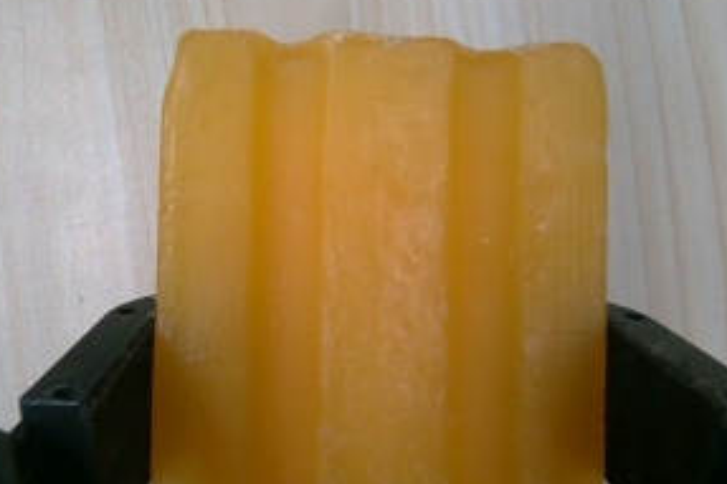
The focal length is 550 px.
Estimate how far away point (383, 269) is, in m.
0.08
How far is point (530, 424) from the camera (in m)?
0.08
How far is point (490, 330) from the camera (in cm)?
7.8
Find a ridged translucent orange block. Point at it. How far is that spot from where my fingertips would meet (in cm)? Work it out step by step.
Where the fingertips would meet: at (359, 318), depth ≈ 11.2 cm
Ridged translucent orange block: at (378, 396), depth ≈ 7.7 cm
Forward = object depth − fingertip depth = 7.7 − 11.2 = -3.5 cm
Right of the fingertips ≈ 0.0 cm
Down from the fingertips ≈ 0.9 cm
Distance = √(forward² + right² + down²) = √((-3.5)² + 0.0² + 0.9²) = 3.6 cm
